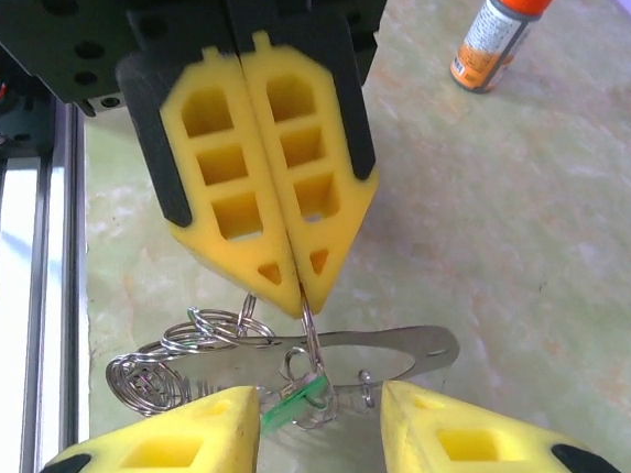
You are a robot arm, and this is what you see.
the spot at <261, 130> observed depth	97 mm
estimated depth of the spot at <613, 308>	345 mm
the spot at <107, 77> range from camera	117 mm
the spot at <107, 6> depth value	96 mm
measured distance the spot at <94, 215> to the spot at <107, 6>	236 mm
distance camera to the spot at <74, 150>	328 mm
